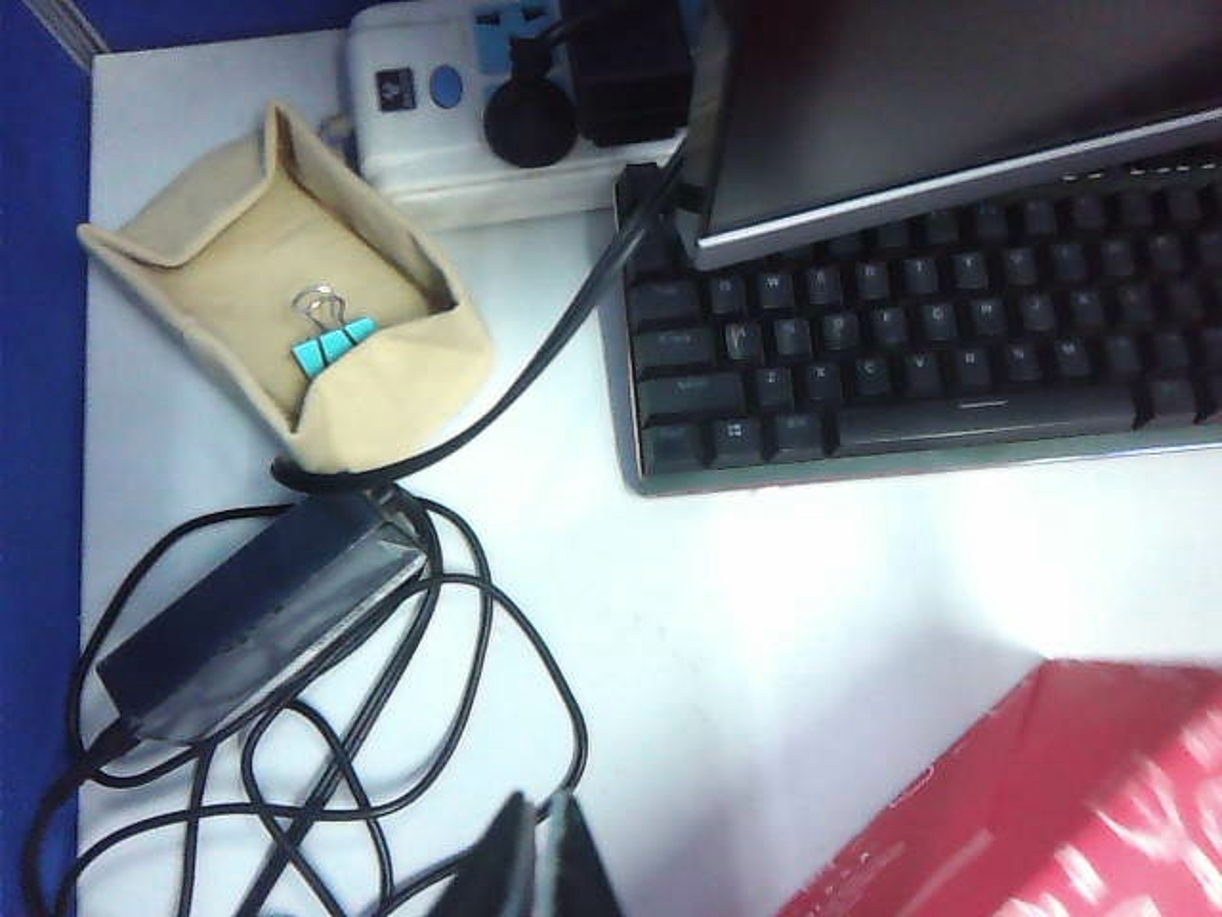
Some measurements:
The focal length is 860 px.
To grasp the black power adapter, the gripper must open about 4.4 centimetres.
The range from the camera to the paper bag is 24.0 centimetres.
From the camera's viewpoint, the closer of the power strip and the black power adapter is the black power adapter.
